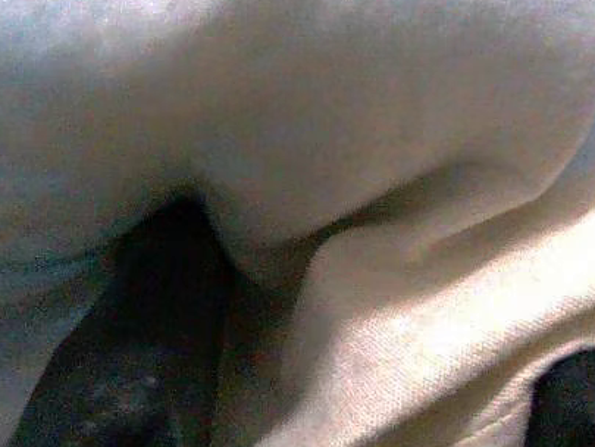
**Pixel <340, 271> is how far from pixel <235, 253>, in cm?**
1.7 cm

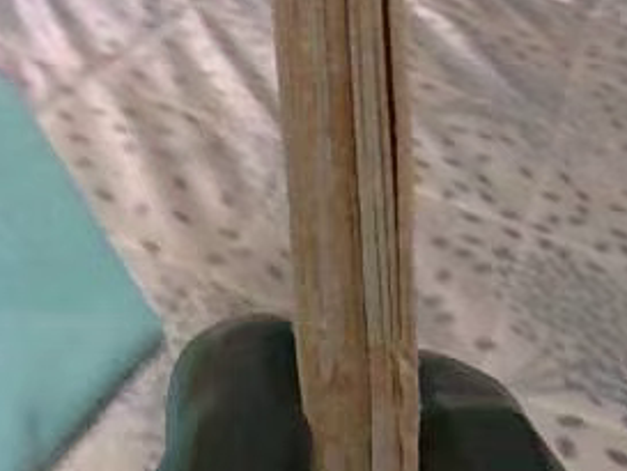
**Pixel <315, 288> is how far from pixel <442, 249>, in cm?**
28.6 cm

